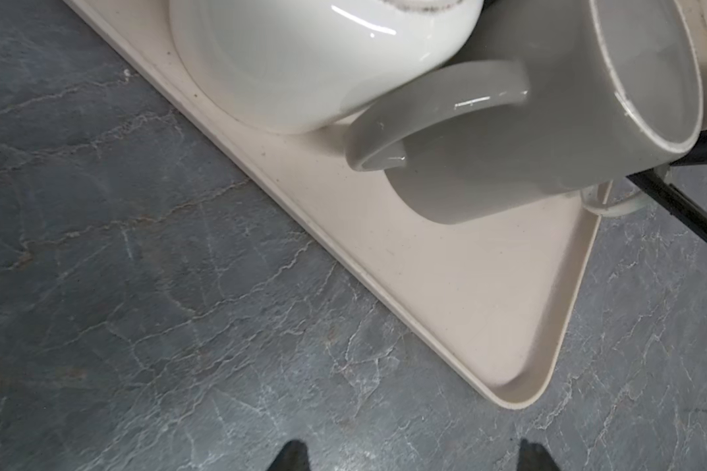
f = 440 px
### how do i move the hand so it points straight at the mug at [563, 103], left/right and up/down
0.045 m to the right and 0.055 m up, roughly.

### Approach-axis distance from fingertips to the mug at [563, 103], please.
Approximately 0.069 m.

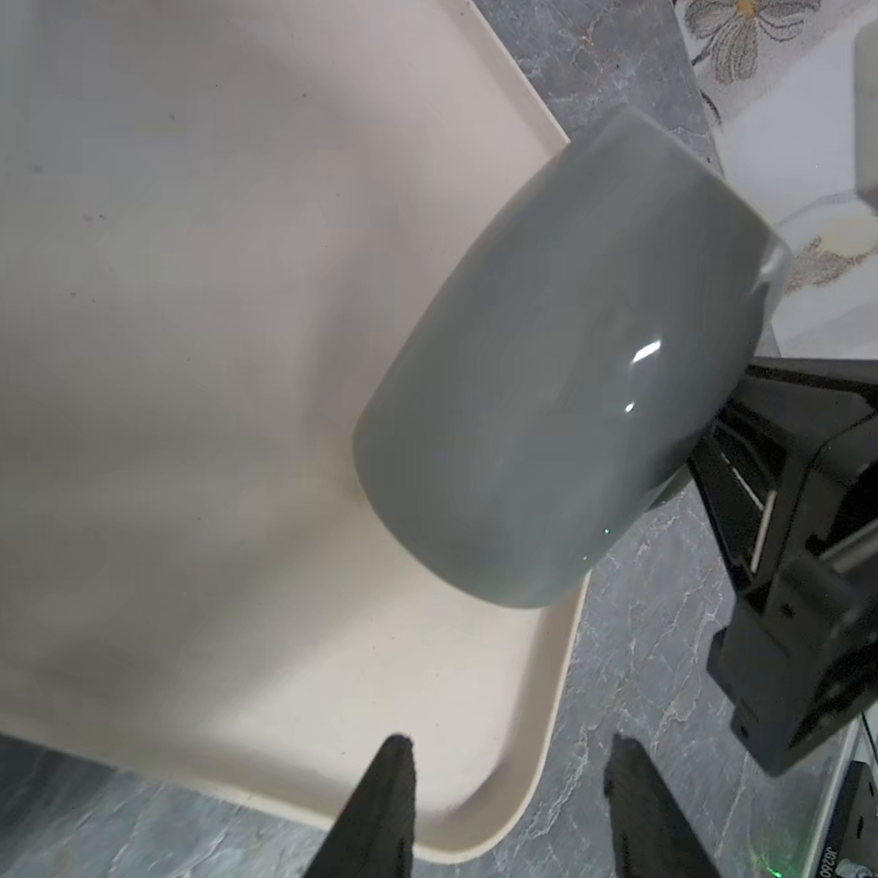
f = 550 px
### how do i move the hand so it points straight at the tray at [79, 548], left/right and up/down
0.094 m to the left and 0.016 m up, roughly.

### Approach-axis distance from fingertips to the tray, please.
Approximately 0.035 m.

